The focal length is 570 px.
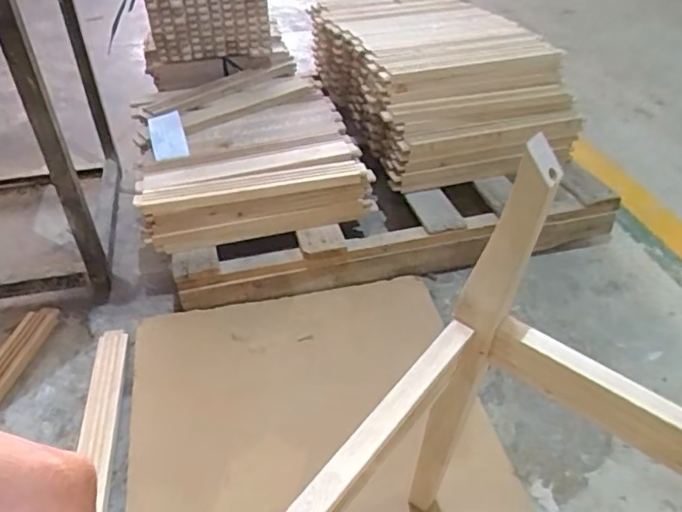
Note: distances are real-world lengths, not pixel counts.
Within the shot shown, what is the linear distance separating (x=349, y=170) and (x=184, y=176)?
33.9 cm

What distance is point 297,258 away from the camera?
119.5 centimetres

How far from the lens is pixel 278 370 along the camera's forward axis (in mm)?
1081

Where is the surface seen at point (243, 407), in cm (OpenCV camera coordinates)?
(-18.0, 28.1, 105.9)

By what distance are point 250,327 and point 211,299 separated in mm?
115

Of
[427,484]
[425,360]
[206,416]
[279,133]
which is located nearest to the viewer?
[425,360]

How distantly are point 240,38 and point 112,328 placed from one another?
2.887ft

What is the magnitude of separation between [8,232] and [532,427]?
1360 mm

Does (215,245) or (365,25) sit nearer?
(215,245)

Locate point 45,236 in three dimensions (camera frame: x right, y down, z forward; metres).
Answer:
(-0.768, -0.050, 1.472)

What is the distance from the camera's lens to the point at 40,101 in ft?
3.370

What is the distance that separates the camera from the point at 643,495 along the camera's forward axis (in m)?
0.892

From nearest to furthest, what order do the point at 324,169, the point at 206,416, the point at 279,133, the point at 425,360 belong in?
the point at 425,360
the point at 206,416
the point at 324,169
the point at 279,133

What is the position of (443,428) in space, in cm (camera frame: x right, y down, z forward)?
(13.2, 22.2, 73.9)

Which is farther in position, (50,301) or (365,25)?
(365,25)

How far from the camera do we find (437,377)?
0.541 m

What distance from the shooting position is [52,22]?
2.475m

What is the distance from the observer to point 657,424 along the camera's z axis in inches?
19.79

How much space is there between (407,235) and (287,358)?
365 millimetres

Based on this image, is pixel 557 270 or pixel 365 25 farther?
pixel 365 25

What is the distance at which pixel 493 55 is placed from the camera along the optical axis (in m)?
1.371

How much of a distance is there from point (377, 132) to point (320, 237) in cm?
36.4

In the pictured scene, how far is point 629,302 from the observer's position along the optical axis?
1207 mm
